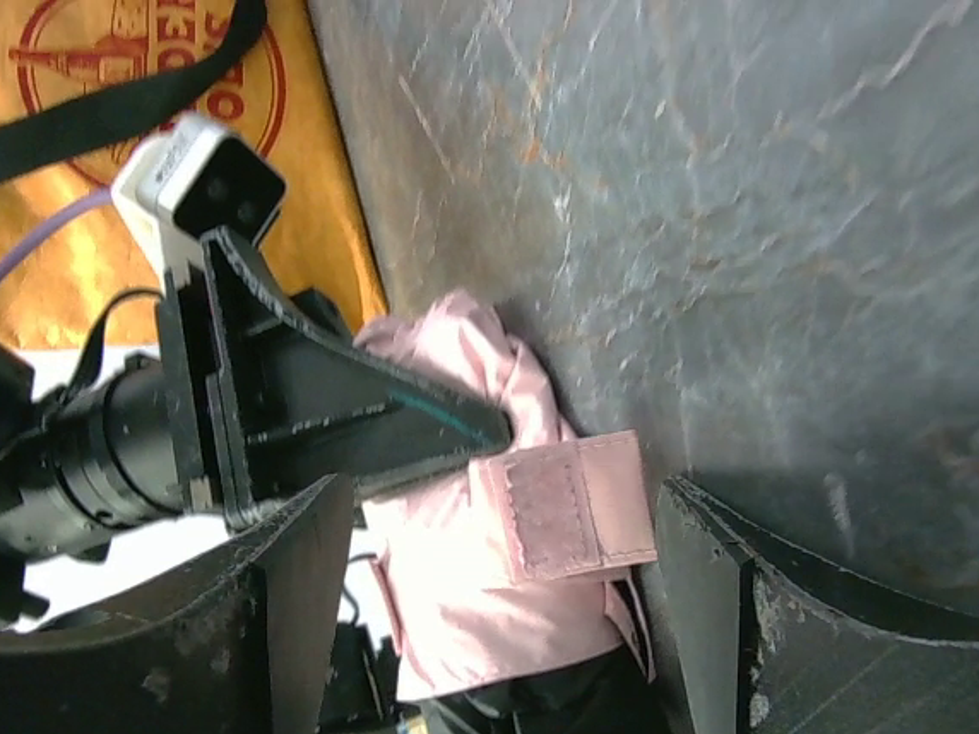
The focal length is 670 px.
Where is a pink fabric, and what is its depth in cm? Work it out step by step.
Location: (474, 620)
Edges: (464, 293), (536, 672)
Size in the image = √((536 - 464)² + (672 - 293)²) = 386 px
Actual size ≈ 11.6 cm
Distance = focal length · actual size / size in the image = 670 · 11.6 / 386 = 20.1 cm
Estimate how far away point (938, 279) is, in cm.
7.7
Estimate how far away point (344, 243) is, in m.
0.473
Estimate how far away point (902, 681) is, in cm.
5.7
